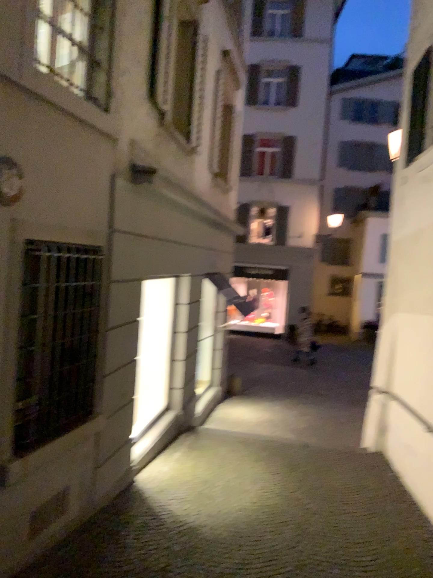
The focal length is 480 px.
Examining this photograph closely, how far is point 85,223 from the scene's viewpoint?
3764 millimetres

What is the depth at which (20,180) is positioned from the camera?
290cm

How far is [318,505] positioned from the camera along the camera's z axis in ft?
15.6

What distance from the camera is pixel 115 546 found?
3.69 metres

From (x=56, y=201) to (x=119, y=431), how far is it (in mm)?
2487

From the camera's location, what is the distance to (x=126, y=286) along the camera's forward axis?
4.67 meters

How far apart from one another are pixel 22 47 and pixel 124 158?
1.54m

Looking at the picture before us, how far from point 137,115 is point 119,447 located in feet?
10.6

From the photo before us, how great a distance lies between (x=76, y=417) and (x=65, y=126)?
2.22 m

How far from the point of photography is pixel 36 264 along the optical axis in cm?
310

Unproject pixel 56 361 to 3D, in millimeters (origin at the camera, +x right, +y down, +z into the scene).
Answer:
(-1231, 607, 3715)

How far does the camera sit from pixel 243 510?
14.9 ft

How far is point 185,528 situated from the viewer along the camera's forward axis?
4109 mm

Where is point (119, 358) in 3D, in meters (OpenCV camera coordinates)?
(-0.93, 0.74, 4.66)

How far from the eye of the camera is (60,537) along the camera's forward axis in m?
3.73

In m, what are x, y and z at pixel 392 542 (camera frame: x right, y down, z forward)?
(1.53, 2.24, 4.16)
